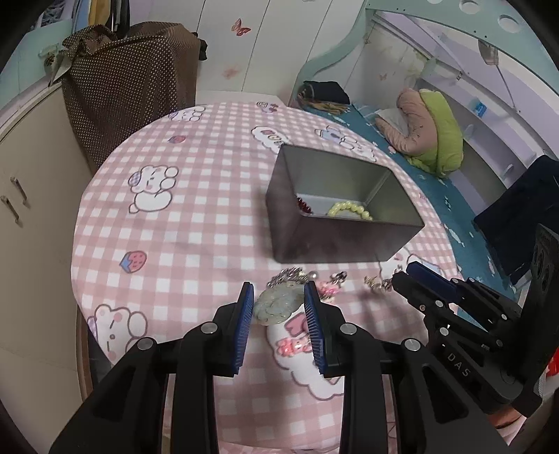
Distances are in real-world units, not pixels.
Q1. How far are pixel (351, 140) and pixel (265, 73) from each other? Roughly is fine. Reply in plain English.
A1. I'd say 50 in.

Q2. Depth estimate for pixel (355, 187), please. Roughly is fine. Reply in plain English.
A2. Estimated at 10 in.

Q3. quick check: pixel (274, 270) or pixel (265, 73) closer to cam? Reply in plain English.
A3. Pixel (274, 270) is nearer.

Q4. Along the viewing direction, how far away is pixel (351, 140)? Roughly is fine. Reply in plain English.
A4. Depth: 17 in.

